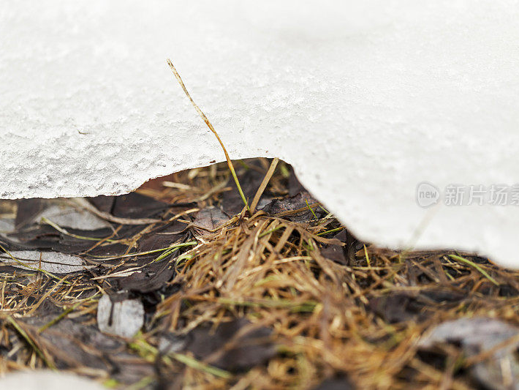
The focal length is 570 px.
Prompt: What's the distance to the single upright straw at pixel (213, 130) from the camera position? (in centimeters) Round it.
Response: 28 centimeters

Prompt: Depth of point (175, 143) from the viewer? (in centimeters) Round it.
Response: 29 centimeters

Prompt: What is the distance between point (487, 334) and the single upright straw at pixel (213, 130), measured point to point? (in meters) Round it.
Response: 0.15 meters

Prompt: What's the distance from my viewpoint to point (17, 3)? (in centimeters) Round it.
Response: 30 centimeters

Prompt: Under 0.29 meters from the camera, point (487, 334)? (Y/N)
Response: Y

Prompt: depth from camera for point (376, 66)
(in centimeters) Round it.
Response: 28 centimeters

